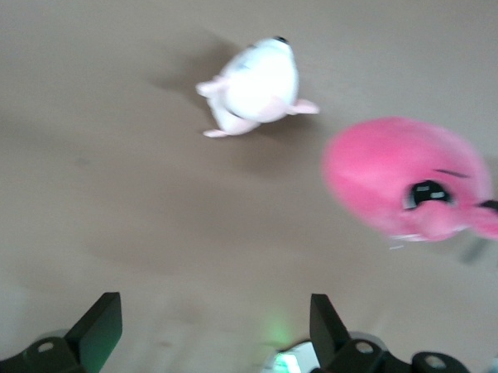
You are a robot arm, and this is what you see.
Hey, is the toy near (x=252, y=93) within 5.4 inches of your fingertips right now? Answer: Nope
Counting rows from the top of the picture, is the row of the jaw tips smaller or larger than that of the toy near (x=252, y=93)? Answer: Larger
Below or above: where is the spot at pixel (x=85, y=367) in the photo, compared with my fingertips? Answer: Below
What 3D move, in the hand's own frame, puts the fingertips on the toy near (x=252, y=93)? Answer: 1.2 inches right, then 6.5 inches up, then 10.2 inches forward
